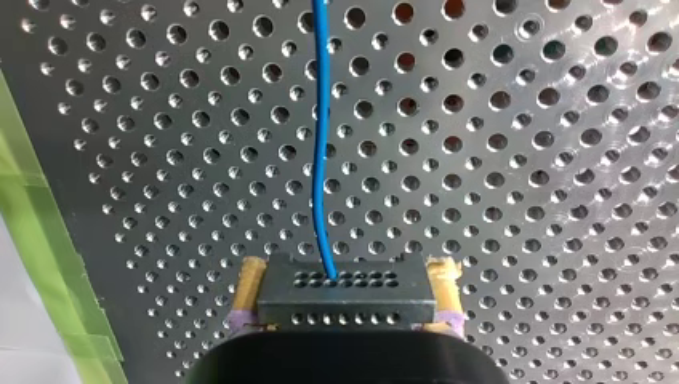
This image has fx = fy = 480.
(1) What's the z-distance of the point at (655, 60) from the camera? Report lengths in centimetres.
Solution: 19.6 cm
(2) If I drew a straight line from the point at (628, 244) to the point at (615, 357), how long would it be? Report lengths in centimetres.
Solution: 8.4 cm
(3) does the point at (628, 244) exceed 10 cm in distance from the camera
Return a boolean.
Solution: true
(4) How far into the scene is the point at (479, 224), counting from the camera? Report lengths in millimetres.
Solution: 248 mm
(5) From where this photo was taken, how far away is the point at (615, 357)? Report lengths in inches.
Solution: 11.3 in
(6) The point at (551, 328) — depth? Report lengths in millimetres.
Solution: 282 mm
